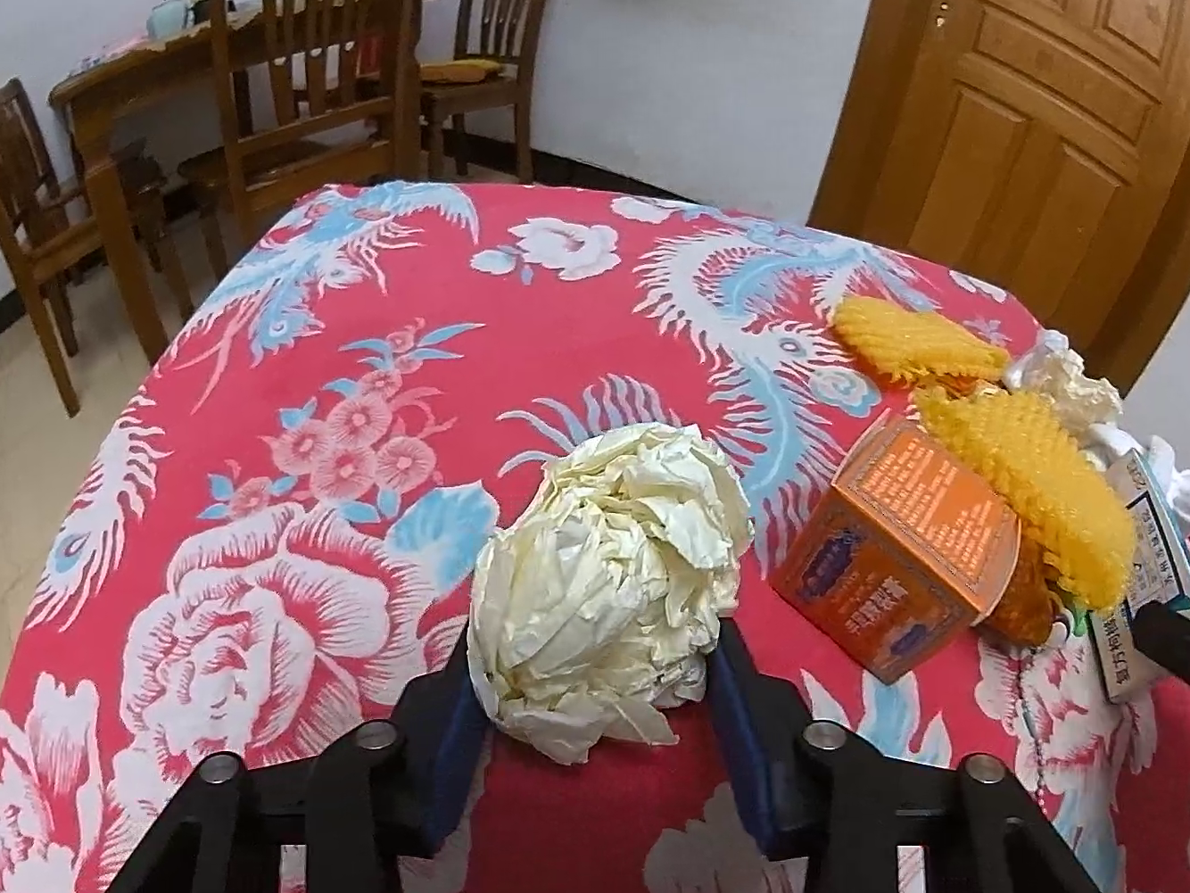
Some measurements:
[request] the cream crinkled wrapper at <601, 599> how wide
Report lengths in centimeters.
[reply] Looks like 4.8 centimeters.
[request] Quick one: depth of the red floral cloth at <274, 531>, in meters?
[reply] The red floral cloth at <274, 531> sits about 0.139 meters away.
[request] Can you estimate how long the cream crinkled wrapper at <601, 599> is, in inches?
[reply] Looks like 2.8 inches.
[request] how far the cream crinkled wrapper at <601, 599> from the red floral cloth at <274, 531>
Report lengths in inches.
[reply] About 4.2 inches.
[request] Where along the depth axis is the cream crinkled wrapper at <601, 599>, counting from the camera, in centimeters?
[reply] Close to 9.1 centimeters.
